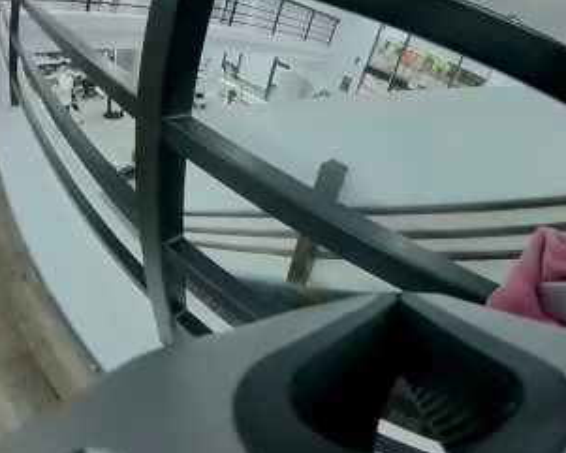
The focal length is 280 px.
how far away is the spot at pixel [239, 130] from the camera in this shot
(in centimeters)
The depth is 219.4cm.
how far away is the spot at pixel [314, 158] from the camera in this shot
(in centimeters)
The depth is 186.3cm.
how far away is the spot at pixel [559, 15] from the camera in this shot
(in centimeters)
The depth is 246.0cm.
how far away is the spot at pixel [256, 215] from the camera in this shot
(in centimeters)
The depth is 238.1cm.
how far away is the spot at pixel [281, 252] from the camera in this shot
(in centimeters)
The depth is 237.8cm.
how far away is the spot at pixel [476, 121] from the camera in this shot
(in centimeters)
The depth is 113.8cm.
